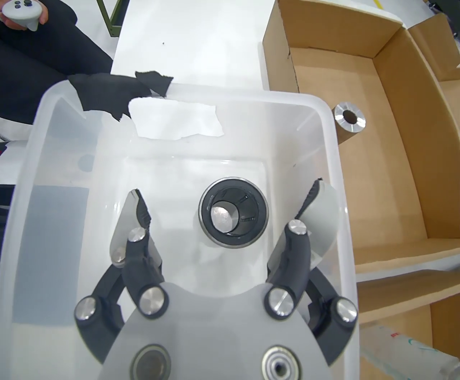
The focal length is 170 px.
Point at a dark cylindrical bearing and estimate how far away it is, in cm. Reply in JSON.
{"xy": [229, 218], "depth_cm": 18.7}
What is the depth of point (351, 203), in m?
0.20
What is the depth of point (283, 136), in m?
0.16
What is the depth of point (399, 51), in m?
0.23
